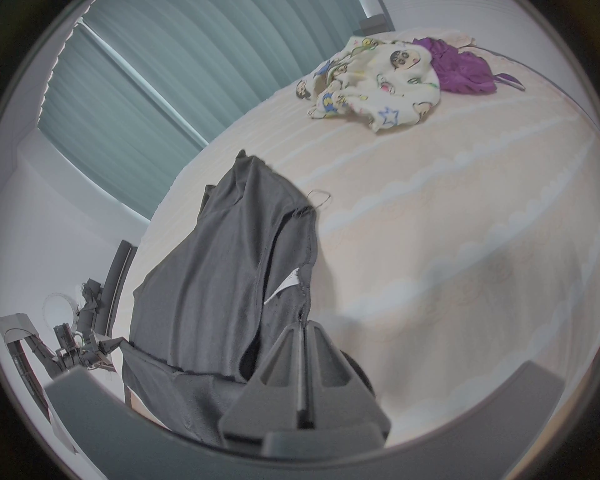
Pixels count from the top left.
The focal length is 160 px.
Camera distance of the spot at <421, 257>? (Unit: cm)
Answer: 9.2 cm
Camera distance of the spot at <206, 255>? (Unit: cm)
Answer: 21.3 cm
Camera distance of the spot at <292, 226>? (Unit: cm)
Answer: 15.3 cm
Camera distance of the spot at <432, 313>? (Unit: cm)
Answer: 7.4 cm
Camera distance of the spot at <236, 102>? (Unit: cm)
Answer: 104.6 cm
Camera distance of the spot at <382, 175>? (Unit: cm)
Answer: 13.7 cm
